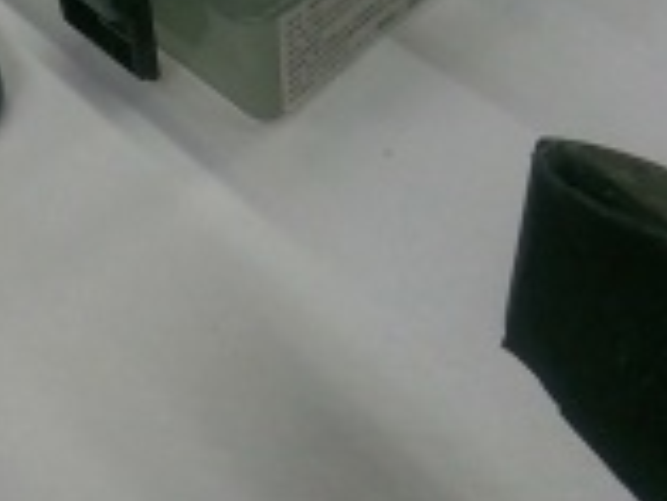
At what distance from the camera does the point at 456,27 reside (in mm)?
193

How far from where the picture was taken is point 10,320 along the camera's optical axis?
6.23 inches

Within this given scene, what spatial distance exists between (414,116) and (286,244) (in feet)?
0.120

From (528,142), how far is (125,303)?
7.8cm

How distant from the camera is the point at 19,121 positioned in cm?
18.2

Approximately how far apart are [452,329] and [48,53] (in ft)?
0.335

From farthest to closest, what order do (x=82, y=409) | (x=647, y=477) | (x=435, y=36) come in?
(x=435, y=36) > (x=82, y=409) > (x=647, y=477)

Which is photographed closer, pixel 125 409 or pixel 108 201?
pixel 125 409

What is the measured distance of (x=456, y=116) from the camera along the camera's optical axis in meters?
0.181

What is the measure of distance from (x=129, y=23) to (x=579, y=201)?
0.102m

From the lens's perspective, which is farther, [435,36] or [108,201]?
[435,36]

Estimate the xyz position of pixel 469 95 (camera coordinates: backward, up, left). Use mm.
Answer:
(-184, 29, -25)

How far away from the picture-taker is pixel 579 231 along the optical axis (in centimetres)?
9.6

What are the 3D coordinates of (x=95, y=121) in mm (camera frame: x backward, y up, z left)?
(-181, 26, 48)

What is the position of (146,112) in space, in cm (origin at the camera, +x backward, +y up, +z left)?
(-18.2, 2.8, 3.7)

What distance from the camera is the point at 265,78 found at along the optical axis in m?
0.167

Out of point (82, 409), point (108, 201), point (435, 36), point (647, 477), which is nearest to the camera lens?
point (647, 477)

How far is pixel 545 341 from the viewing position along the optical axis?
0.341ft

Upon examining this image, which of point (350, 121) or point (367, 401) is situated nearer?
point (367, 401)

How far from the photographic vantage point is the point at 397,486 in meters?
0.144

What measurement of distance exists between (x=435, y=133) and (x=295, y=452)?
0.219ft

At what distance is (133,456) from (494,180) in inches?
3.14

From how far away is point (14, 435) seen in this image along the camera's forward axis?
0.483ft
